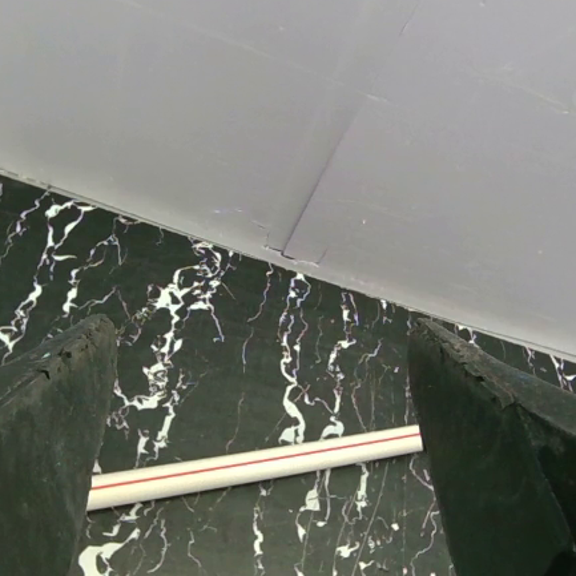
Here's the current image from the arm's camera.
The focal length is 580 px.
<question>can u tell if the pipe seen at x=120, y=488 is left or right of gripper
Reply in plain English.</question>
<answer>To center on the pipe seen at x=120, y=488, the arm must translate left.</answer>
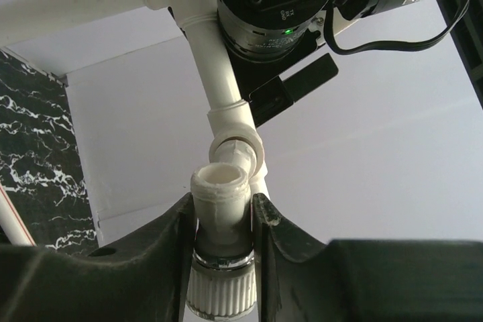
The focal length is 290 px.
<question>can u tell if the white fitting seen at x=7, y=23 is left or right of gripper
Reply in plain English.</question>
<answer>To center on the white fitting seen at x=7, y=23, the arm must translate left.</answer>
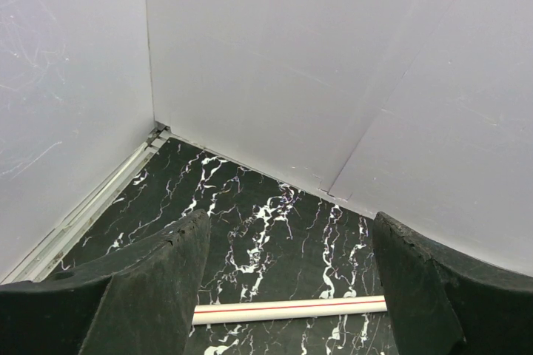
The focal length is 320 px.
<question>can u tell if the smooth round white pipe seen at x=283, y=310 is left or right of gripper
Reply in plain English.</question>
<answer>To center on the smooth round white pipe seen at x=283, y=310, the arm must translate left.</answer>
